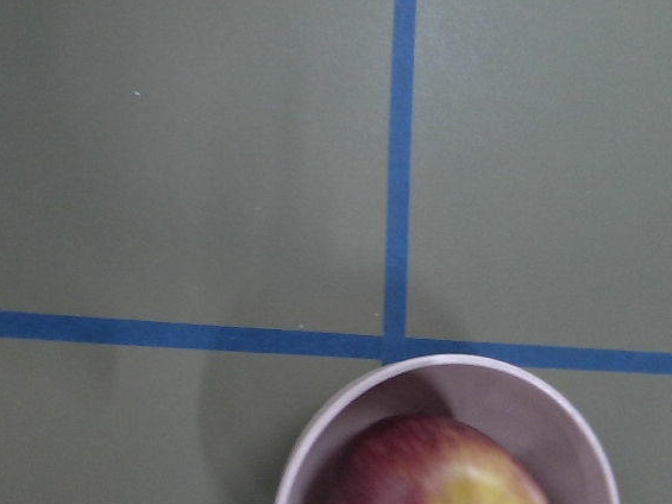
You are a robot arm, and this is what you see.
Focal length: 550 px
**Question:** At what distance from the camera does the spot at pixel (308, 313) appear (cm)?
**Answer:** Approximately 22.4 centimeters.

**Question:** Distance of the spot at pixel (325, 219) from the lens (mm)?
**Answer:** Approximately 227 millimeters.

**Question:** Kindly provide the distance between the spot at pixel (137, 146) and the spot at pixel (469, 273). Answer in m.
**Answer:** Approximately 0.145 meters.

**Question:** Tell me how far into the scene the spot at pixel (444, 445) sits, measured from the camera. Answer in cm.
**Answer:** Approximately 19.3 centimeters.

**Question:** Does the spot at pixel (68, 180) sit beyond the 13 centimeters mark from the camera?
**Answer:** Yep.

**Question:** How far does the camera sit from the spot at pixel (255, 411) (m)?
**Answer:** Approximately 0.218 meters.

